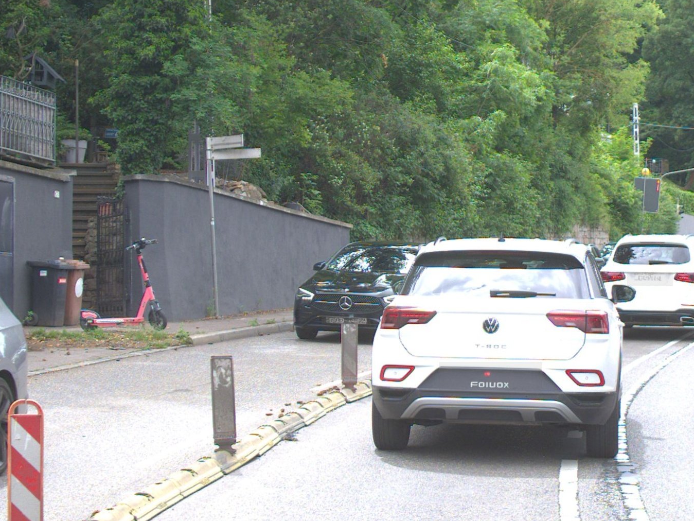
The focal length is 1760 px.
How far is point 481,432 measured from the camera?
11.8 metres

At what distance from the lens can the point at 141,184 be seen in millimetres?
29113

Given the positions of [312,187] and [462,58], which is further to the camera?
[462,58]

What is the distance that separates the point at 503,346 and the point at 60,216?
1457cm

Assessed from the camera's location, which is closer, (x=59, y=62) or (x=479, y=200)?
(x=59, y=62)

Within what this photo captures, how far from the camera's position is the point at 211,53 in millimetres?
28696

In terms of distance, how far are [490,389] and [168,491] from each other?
8.38ft

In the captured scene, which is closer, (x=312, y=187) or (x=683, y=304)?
(x=683, y=304)

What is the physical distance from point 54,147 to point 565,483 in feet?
50.4

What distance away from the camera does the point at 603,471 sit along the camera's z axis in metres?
12.1

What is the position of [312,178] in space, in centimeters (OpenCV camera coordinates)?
(-77, -183, 3979)

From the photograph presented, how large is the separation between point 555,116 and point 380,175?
20096mm

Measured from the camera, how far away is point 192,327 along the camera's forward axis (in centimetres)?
2550

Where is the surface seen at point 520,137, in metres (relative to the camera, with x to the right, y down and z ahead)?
(5.02, -3.54, 50.94)

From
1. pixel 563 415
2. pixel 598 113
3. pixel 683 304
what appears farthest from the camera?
pixel 598 113

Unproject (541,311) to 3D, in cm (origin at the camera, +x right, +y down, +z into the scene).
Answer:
(129, 33, 1164)

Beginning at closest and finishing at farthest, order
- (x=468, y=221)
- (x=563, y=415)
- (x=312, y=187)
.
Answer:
(x=563, y=415)
(x=312, y=187)
(x=468, y=221)

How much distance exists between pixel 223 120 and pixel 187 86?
841 mm

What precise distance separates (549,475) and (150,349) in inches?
441

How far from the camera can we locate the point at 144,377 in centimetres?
1869

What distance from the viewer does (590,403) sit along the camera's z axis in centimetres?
1155

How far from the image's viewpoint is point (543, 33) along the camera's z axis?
190 ft

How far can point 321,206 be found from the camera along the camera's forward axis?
117ft
